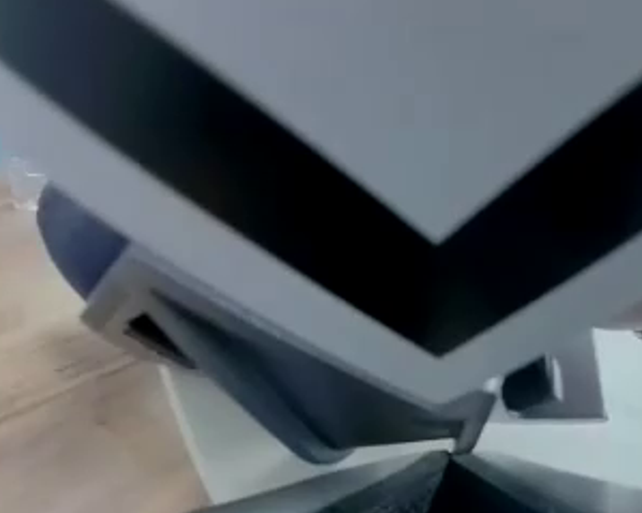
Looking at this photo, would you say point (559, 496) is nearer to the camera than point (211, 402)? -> yes
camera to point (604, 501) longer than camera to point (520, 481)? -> no
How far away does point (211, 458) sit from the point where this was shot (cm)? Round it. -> 15
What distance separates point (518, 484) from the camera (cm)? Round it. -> 6
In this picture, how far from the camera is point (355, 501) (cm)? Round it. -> 7
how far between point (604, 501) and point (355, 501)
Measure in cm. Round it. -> 6
